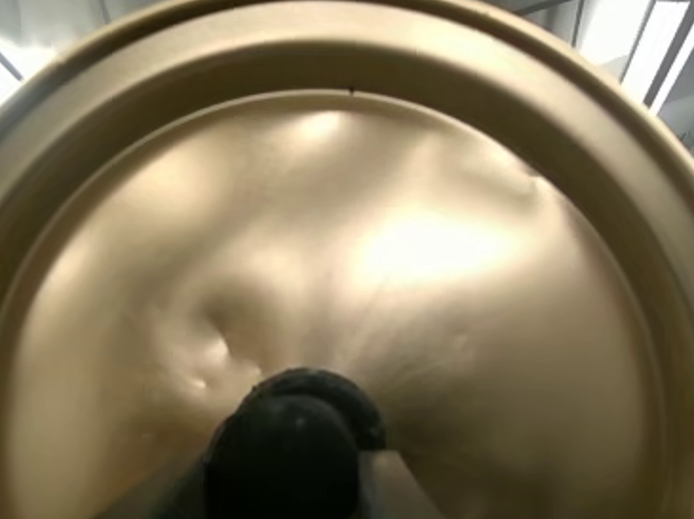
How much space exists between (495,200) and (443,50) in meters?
0.033

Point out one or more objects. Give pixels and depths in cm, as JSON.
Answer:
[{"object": "gold lid", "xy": [508, 221], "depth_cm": 15.9}]

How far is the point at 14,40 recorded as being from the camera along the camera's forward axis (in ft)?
6.801

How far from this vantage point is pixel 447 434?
15.2 centimetres

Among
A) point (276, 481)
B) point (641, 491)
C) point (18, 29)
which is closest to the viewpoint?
point (276, 481)

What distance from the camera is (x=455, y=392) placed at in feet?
0.503

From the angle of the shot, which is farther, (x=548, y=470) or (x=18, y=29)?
(x=18, y=29)

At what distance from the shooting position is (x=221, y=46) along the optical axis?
0.527ft

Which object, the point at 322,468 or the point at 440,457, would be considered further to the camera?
the point at 440,457

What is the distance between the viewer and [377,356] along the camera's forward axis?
6.10 inches

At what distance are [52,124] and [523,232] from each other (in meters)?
0.103

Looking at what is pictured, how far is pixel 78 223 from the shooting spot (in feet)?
0.545

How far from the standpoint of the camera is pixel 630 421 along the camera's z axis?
15.0cm

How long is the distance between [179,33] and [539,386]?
4.21 inches

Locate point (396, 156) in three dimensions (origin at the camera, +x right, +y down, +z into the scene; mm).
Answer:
(11, -22, 163)

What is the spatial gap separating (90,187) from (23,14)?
7.263 feet

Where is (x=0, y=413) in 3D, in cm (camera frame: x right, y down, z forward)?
(-7.6, 3.4, 16.3)

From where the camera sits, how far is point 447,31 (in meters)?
0.158
